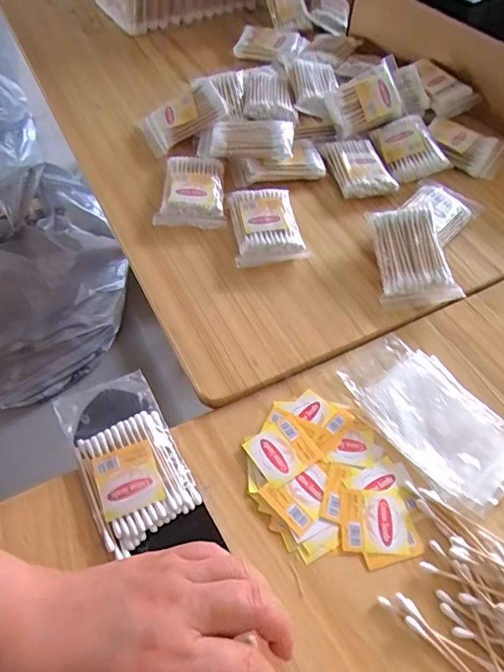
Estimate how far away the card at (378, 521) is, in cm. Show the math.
Edge pixels: (340, 531), (416, 532)
Real size ≈ 4.9 cm
Apparent size = √((416 − 340)² + (532 − 531)²) = 76 px
Focal length ≈ 480 px
Distance = focal length × real size ÷ apparent size = 480 × 4.9 ÷ 76 = 30.9 cm
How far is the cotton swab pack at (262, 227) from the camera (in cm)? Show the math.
Edge pixels: (263, 188), (274, 262)
Real size ≈ 6.8 cm
Apparent size = √((274 − 263)² + (262 − 188)²) = 75 px
Distance = focal length × real size ÷ apparent size = 480 × 6.8 ÷ 75 = 43.5 cm
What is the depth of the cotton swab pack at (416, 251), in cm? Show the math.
Edge pixels: (407, 207), (422, 306)
Real size ≈ 8.5 cm
Apparent size = √((422 − 407)² + (306 − 207)²) = 100 px
Distance = focal length × real size ÷ apparent size = 480 × 8.5 ÷ 100 = 40.8 cm
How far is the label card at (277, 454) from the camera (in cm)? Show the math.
Edge pixels: (265, 421), (303, 471)
Real size ≈ 4.4 cm
Apparent size = √((303 − 265)² + (471 − 421)²) = 63 px
Distance = focal length × real size ÷ apparent size = 480 × 4.4 ÷ 63 = 33.5 cm
